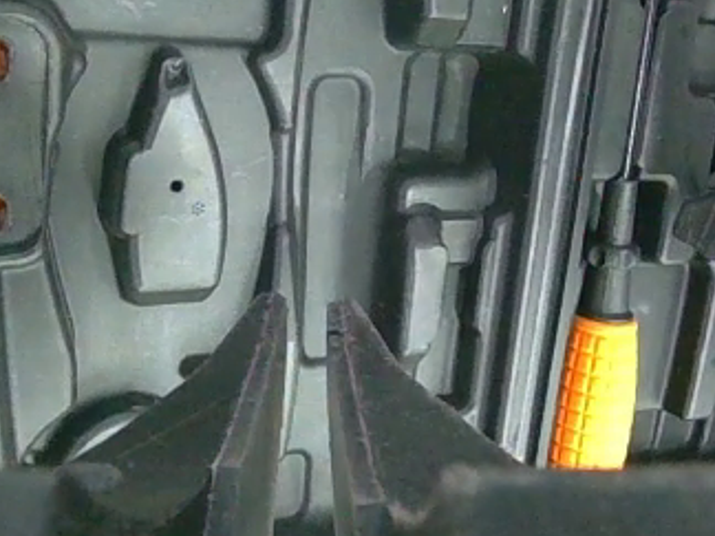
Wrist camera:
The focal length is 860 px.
**Question:** Quick one: depth of the spot at pixel (221, 80)?
Options: 4.7 cm | 2.3 cm | 19.7 cm | 9.6 cm
**Answer:** 19.7 cm

**Question:** What's the z-distance of the spot at pixel (84, 248) from the camera?
Options: 19.3 cm | 29.4 cm | 12.7 cm
**Answer:** 19.3 cm

**Question:** farther from camera: the spot at pixel (124, 146) or the spot at pixel (574, 14)?
Options: the spot at pixel (124, 146) | the spot at pixel (574, 14)
**Answer:** the spot at pixel (574, 14)

**Question:** I'd like to know which is nearer the camera: the spot at pixel (636, 3) or the spot at pixel (636, 369).
Options: the spot at pixel (636, 369) | the spot at pixel (636, 3)
**Answer:** the spot at pixel (636, 3)

**Question:** Give the depth of the spot at pixel (422, 292) relative to the camera.
Options: 23.0 cm | 50.2 cm | 10.5 cm
**Answer:** 23.0 cm

**Question:** Taking depth into account, what's the distance between the spot at pixel (221, 80) and the spot at pixel (636, 369)?
Options: 9.2 cm | 16.0 cm
**Answer:** 16.0 cm

**Question:** Say how far the spot at pixel (574, 14) is from the spot at pixel (636, 3).
**Answer:** 1.9 cm

